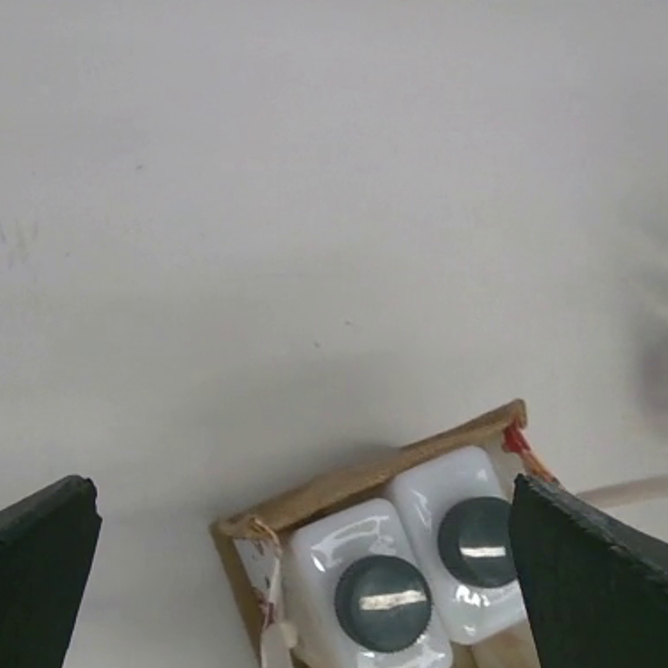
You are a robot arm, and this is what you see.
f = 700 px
Compute the distance from the fingertips to the white bottle located at (x=451, y=508). Answer in millimeters. Reply in plain English. Answer: Roughly 148 mm.
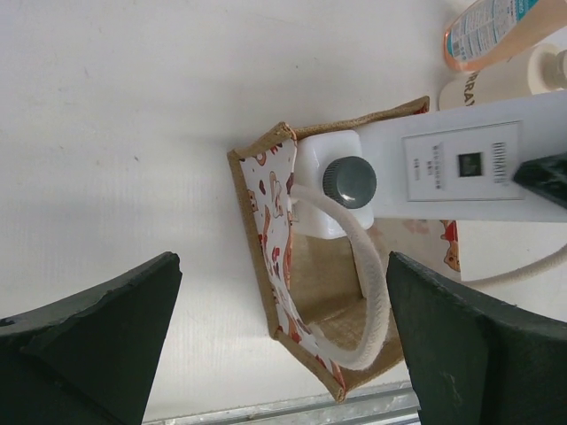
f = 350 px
Compute the distance from the fingertips to the dark grey cap. Answer in millimeters. Reply in plain English. Answer: Roughly 99 mm.
